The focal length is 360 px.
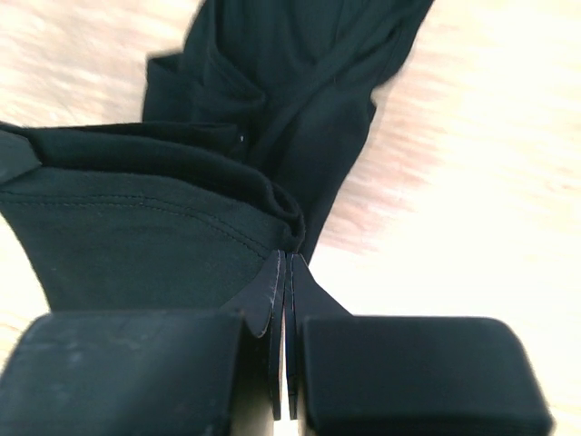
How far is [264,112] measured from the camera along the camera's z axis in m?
0.249

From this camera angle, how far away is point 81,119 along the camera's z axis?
0.286 meters

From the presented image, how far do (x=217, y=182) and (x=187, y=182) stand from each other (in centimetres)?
1.3

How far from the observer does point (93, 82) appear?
28.0cm

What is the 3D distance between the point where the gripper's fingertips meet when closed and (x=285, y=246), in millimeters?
6

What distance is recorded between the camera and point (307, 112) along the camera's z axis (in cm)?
24.4

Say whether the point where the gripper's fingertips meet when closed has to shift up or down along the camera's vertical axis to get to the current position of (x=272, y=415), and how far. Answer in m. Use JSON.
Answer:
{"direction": "down", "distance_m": 0.026}

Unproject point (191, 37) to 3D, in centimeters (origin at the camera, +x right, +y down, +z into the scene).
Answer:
(-7.2, -12.8, 25.1)

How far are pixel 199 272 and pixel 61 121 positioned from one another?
0.724ft

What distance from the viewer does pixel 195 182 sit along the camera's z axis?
0.153m

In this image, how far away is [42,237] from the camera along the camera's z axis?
16.2 cm

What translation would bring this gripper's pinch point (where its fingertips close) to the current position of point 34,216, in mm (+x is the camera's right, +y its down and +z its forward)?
(-111, -18, 7)

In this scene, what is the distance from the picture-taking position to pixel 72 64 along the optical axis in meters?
0.282

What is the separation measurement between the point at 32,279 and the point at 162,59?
22.5 cm

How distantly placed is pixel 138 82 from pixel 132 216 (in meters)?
0.168

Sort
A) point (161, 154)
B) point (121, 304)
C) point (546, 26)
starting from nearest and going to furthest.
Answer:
point (161, 154) < point (121, 304) < point (546, 26)

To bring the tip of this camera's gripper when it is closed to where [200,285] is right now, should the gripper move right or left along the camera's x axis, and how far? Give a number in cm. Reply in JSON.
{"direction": "left", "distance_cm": 4.0}

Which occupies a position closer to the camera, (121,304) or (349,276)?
(121,304)

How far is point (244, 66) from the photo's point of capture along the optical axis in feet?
0.816

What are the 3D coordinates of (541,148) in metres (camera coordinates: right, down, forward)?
(0.165, -0.046, 0.233)

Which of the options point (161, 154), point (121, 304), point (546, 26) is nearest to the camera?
point (161, 154)

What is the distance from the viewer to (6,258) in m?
0.315

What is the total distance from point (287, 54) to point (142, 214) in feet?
0.514

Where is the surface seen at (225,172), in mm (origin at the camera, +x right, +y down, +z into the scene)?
(-28, -19, 151)

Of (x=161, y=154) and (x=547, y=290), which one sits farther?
(x=547, y=290)

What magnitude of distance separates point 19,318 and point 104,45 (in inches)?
9.94

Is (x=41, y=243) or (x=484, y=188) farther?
(x=484, y=188)
